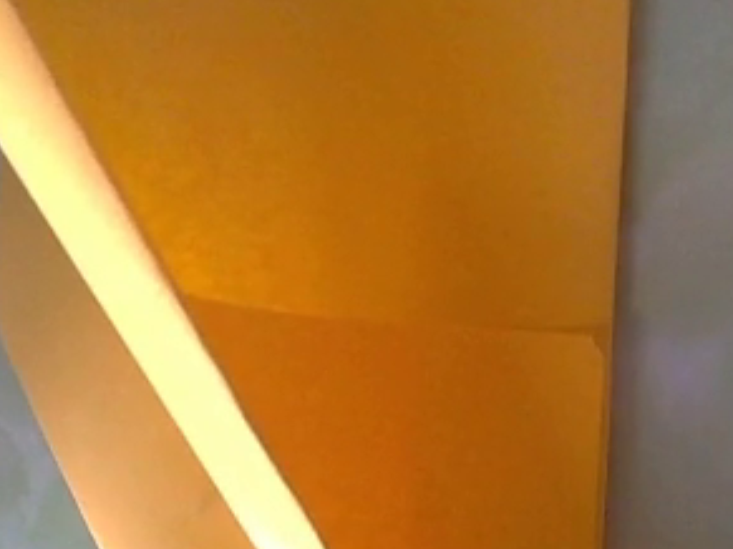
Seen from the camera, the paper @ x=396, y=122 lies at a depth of 9 cm.
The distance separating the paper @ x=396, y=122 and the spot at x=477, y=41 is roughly 1 cm.
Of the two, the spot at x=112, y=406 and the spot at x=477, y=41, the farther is the spot at x=112, y=406.
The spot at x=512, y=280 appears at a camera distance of 9 cm.
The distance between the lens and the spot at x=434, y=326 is 9 cm.
